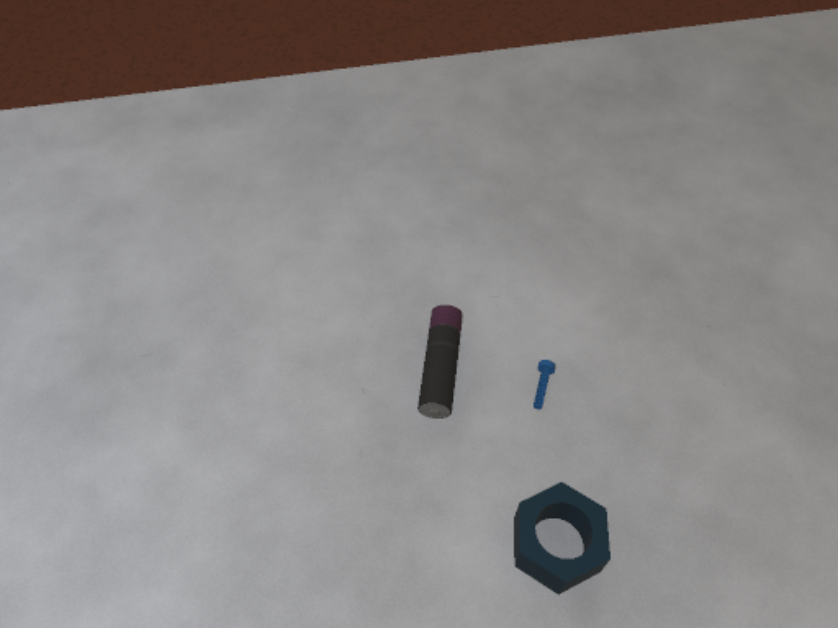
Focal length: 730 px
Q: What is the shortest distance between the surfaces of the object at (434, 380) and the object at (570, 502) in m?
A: about 0.05m
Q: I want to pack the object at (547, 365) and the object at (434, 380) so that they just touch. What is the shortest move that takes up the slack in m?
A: about 0.03m
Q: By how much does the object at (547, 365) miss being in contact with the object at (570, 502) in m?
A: about 0.04m
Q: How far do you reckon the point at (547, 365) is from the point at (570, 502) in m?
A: about 0.07m
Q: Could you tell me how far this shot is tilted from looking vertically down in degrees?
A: about 35 deg
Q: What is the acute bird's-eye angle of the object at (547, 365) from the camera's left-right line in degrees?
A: about 73 deg
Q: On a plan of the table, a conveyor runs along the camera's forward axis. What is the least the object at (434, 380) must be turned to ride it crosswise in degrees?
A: about 83 deg
